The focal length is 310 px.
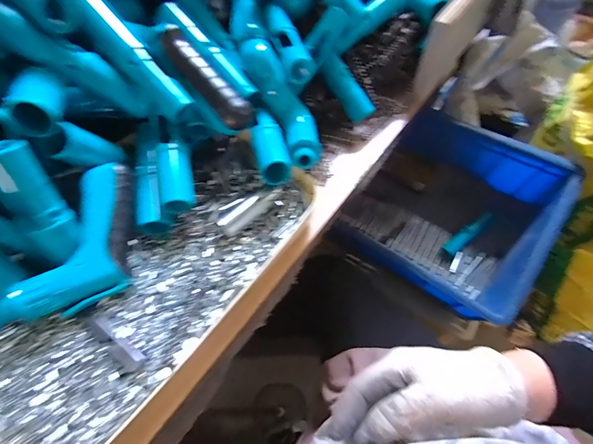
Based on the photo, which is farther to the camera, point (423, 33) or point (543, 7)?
point (543, 7)

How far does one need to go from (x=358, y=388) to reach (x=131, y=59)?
34.5cm

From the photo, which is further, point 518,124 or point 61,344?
point 518,124

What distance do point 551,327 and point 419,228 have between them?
0.432 meters

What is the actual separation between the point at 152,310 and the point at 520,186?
0.674 metres

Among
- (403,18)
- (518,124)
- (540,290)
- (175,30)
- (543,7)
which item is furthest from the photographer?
(543,7)

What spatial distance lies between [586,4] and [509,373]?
6.500 ft

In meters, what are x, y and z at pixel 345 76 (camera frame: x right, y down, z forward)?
(0.061, -0.182, 0.384)

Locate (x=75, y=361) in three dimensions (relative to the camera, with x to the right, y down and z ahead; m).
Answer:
(-0.169, 0.107, 0.235)

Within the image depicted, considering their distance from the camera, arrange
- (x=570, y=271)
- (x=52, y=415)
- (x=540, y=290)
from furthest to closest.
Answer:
(x=540, y=290) → (x=570, y=271) → (x=52, y=415)

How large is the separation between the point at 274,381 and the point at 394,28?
830 mm

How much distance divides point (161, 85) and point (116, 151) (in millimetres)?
76

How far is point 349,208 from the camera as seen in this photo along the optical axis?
685mm

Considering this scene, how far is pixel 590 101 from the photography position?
1.635ft

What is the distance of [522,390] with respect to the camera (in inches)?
8.84

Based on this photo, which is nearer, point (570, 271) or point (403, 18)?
point (403, 18)

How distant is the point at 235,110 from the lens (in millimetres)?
284

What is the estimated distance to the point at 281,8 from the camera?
36.9 centimetres

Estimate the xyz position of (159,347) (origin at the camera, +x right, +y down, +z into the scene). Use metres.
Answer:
(-0.109, 0.100, 0.244)

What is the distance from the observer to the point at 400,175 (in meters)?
0.697

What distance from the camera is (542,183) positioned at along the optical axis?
566mm

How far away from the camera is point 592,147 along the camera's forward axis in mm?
482

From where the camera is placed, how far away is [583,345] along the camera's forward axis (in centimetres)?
25.7
